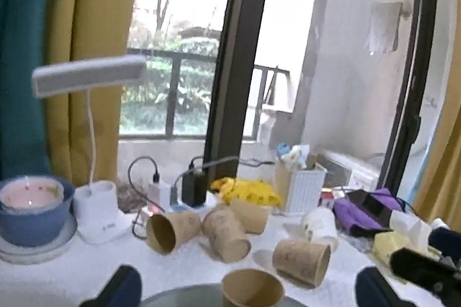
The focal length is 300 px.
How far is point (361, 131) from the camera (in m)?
1.133
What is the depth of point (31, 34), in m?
0.345
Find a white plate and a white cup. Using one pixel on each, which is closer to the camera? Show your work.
White plate: at (17, 255), depth ≈ 36.4 cm
White cup: at (320, 228), depth ≈ 56.5 cm
Compare the depths: 36.4 < 56.5
Answer: white plate
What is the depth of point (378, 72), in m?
1.046
